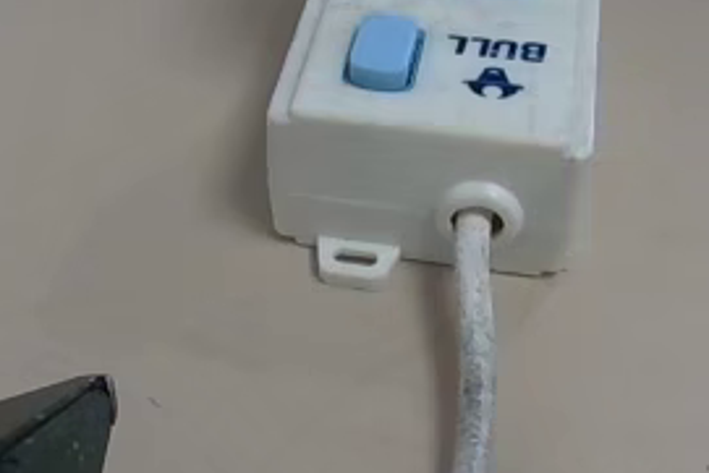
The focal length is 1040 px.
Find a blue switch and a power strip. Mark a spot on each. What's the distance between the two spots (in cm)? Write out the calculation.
Blue switch: pixel (383, 61), depth ~ 18.1 cm
Power strip: pixel (422, 105), depth ~ 17.9 cm
Offset across the image ~ 1.1 cm
Depth offset = 18.1 - 17.9 = 0.2 cm
Distance = sqrt(offset across the image**2 + depth offset**2) = sqrt(1.1**2 + 0.2**2) = 1.1 cm
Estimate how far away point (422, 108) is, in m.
0.179
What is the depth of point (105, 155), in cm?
21.8
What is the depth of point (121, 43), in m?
0.240
